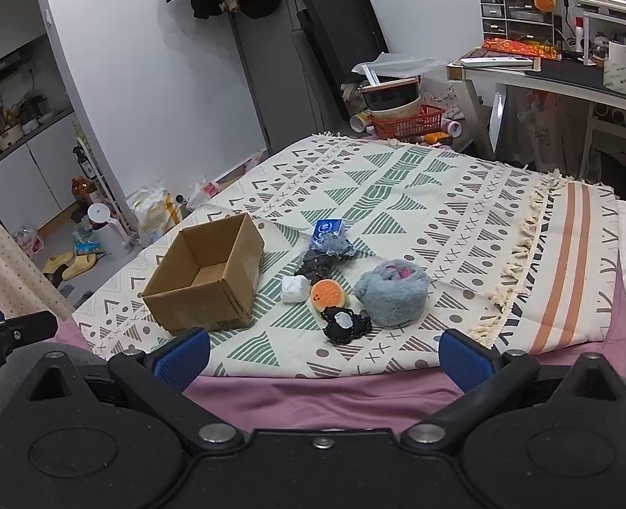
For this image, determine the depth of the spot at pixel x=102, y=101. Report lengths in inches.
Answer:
51.7 inches
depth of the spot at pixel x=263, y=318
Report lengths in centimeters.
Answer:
54.8 centimeters
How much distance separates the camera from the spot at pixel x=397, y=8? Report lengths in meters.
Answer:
1.053 meters
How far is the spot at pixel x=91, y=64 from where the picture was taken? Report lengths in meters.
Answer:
1.201 meters
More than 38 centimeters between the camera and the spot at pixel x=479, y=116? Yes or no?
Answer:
Yes
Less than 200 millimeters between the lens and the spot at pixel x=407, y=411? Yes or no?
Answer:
No
